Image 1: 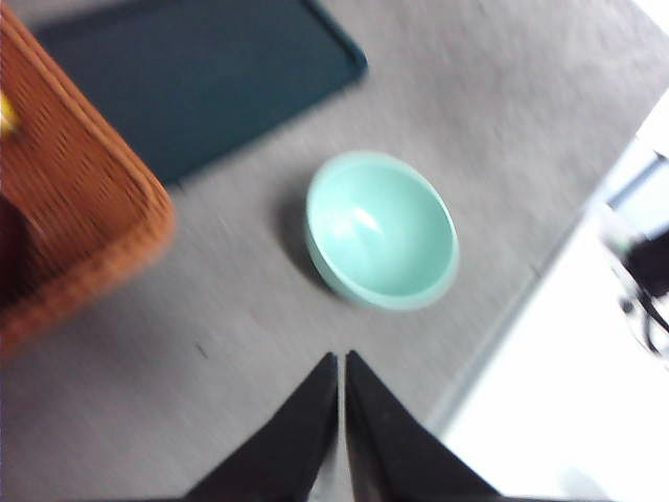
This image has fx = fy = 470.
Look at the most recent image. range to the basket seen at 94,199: 12.4 inches
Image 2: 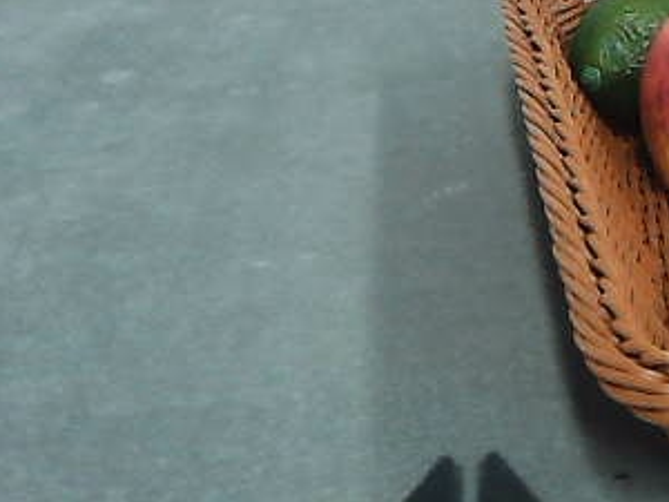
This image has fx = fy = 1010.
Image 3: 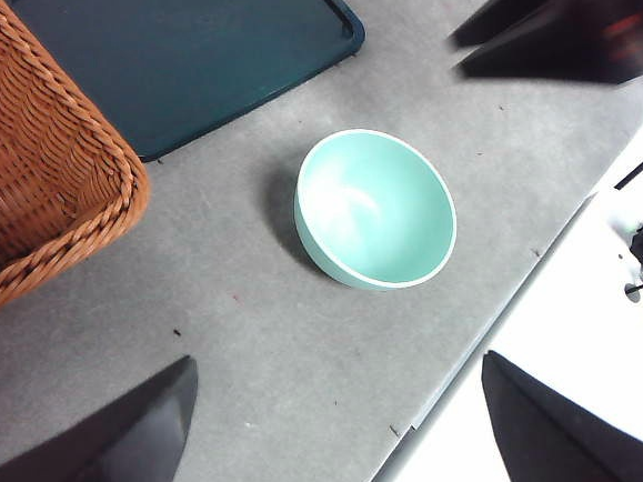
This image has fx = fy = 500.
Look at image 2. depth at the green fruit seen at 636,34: 14.4 inches
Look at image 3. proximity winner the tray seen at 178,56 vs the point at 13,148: The point at 13,148
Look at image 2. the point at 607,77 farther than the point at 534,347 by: 2.3 inches
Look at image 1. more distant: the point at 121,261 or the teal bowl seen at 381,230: The teal bowl seen at 381,230
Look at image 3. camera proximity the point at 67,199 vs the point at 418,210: The point at 67,199
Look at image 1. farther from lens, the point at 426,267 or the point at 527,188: The point at 527,188
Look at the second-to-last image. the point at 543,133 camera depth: 12.0 inches
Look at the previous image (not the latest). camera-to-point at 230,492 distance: 11.2 inches
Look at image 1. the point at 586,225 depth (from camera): 20.6 inches
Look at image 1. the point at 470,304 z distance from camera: 16.6 inches
